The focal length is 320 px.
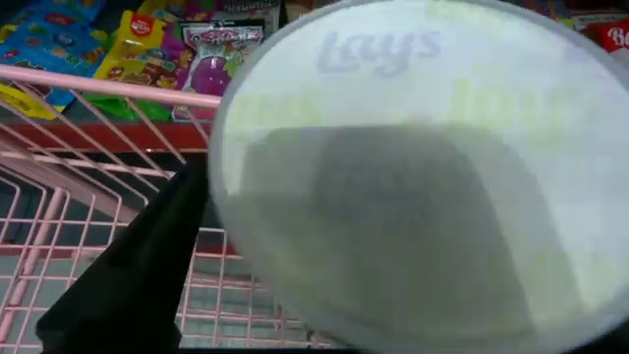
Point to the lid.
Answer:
[423, 168]

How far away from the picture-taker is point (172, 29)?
0.457 metres

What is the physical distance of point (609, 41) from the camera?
45.5 centimetres

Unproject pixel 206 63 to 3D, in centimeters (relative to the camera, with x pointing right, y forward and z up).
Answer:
(-14.8, 42.5, 16.4)

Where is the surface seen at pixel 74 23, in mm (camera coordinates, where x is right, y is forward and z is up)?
(-360, 463, 240)

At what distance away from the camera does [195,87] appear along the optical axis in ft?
1.360

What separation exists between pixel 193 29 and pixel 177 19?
0.145 feet

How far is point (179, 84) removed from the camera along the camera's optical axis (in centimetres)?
42.1

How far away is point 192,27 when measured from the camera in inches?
17.71

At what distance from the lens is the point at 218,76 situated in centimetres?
41.5

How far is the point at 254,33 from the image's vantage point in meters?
0.449

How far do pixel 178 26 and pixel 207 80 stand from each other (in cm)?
12.2

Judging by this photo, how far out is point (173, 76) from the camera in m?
0.427
